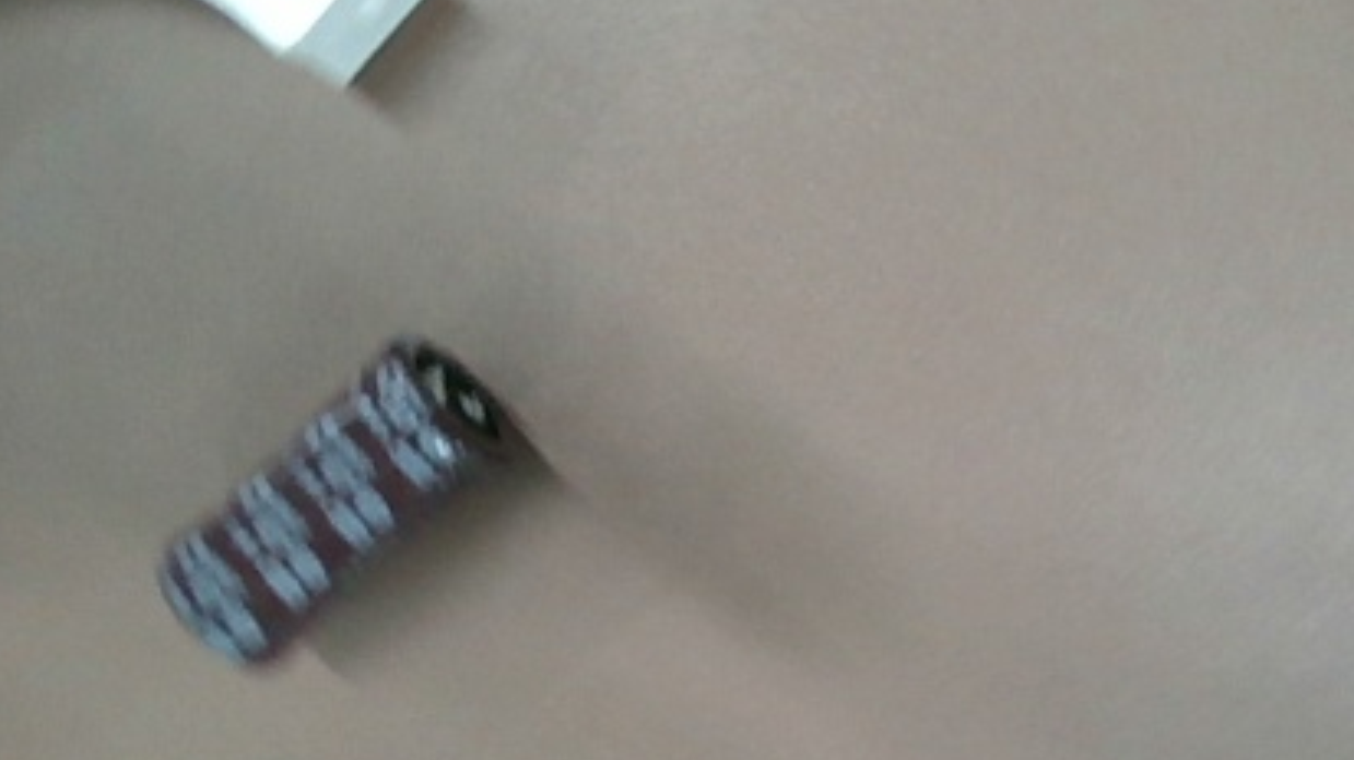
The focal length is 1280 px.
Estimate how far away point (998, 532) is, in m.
0.241
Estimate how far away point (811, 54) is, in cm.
22.6
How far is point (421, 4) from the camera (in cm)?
22.6
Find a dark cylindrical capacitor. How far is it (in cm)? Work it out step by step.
Position in the image: (342, 506)
Endpoints: (181, 623), (479, 382)
Size in the image = √((479 - 181)² + (623 - 382)²) = 383 px
Actual size ≈ 6.6 cm
Distance = focal length · actual size / size in the image = 1280 · 6.6 / 383 = 22.1 cm
